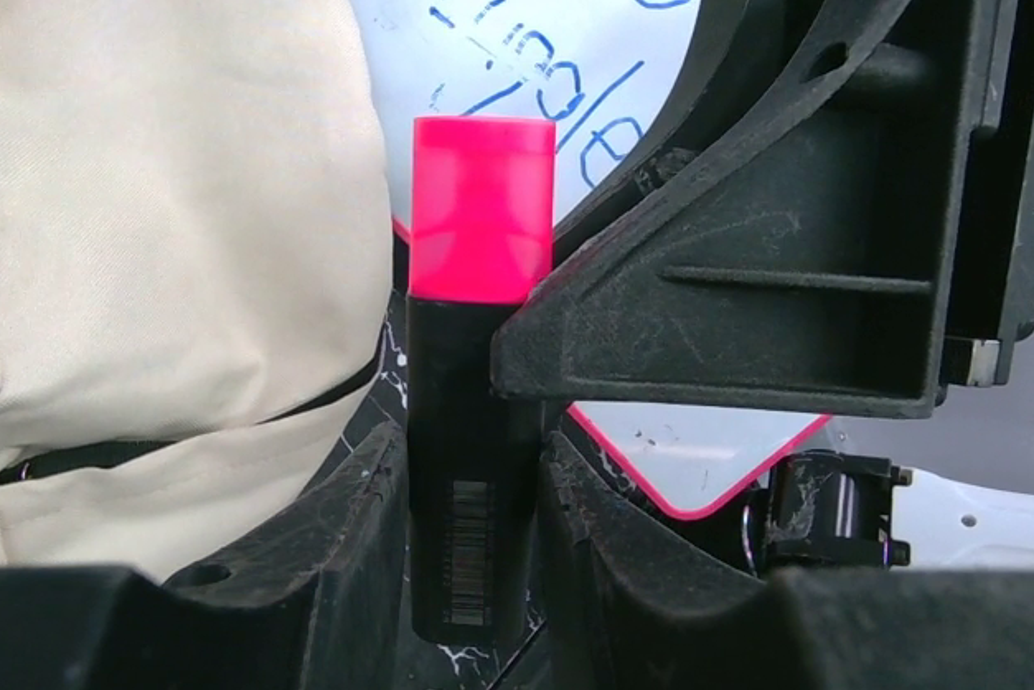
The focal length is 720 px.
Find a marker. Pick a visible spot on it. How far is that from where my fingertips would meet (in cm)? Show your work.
Where the fingertips would meet: at (472, 445), depth ≈ 14.9 cm
Marker: at (484, 155), depth ≈ 12.1 cm
Ahead = object depth − fingertip depth = 12.1 − 14.9 = -2.8 cm
Right of the fingertips ≈ 0.2 cm
Down from the fingertips ≈ -5.2 cm
Distance = √(ahead² + right² + down²) = √((-2.8)² + 0.2² + (-5.2)²) = 5.9 cm
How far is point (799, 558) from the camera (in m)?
0.409
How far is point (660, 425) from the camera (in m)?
0.427
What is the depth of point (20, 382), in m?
0.216
